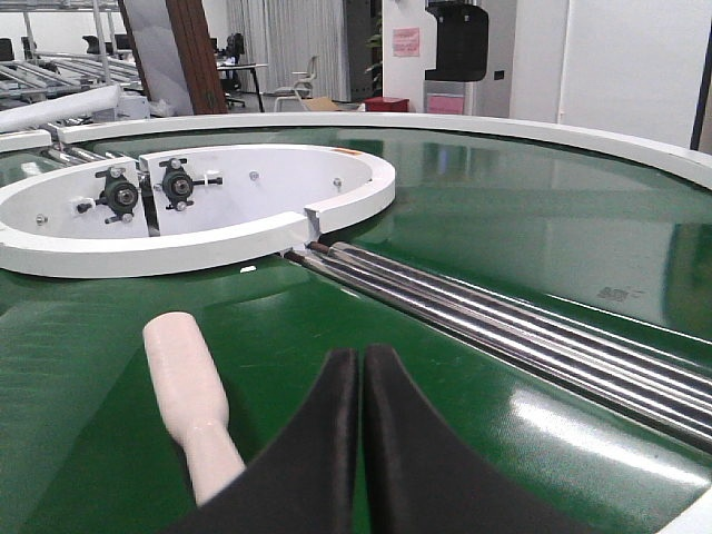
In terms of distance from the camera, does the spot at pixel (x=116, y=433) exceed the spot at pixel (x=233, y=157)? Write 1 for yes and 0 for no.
0

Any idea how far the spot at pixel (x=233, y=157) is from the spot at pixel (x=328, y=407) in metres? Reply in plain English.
From the spot at pixel (x=233, y=157) to the spot at pixel (x=328, y=407) it is 1.086 m.

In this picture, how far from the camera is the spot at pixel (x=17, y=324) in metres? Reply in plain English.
The depth of the spot at pixel (x=17, y=324) is 0.526 m.

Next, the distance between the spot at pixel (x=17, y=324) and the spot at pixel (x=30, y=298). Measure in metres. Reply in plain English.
Going straight from the spot at pixel (x=17, y=324) to the spot at pixel (x=30, y=298) covers 0.056 m.

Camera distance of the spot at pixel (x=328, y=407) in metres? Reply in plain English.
The distance between the camera and the spot at pixel (x=328, y=407) comes out to 0.098 m.

